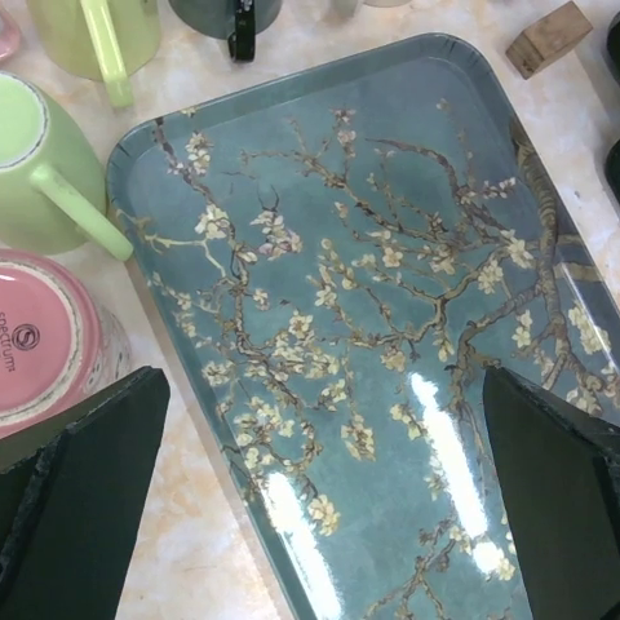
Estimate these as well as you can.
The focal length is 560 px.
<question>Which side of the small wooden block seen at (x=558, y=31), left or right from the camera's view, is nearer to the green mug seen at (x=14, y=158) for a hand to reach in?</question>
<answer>left</answer>
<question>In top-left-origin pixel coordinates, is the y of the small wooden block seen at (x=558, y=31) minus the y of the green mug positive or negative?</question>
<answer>negative</answer>
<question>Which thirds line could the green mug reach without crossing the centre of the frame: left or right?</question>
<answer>left</answer>
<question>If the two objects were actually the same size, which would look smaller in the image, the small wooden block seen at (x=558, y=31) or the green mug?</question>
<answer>the small wooden block</answer>
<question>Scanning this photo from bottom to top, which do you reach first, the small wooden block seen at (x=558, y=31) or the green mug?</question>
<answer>the green mug</answer>
